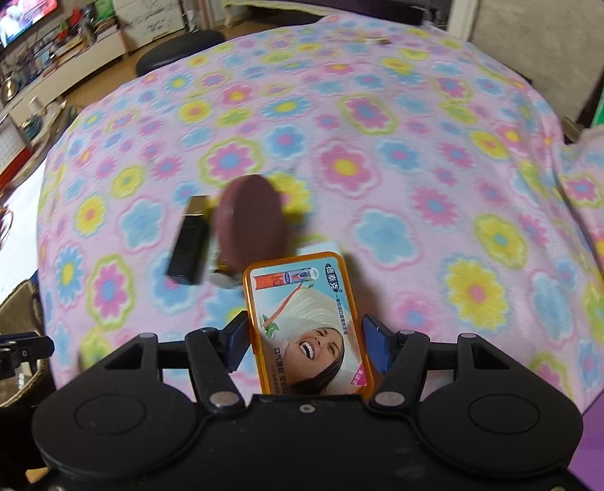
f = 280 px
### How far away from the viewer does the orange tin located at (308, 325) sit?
4.9 inches

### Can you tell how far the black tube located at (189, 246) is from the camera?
8.7 inches

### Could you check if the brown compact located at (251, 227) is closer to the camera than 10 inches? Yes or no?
Yes

